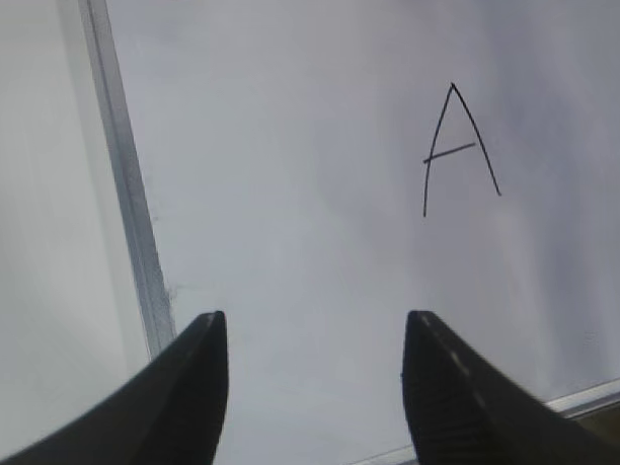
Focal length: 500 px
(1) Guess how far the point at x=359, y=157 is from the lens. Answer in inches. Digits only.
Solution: 15.0
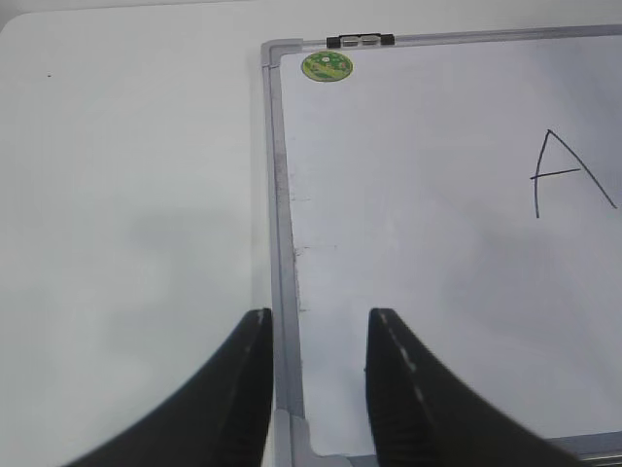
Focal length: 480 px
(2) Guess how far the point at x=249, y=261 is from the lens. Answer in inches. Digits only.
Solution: 14.6
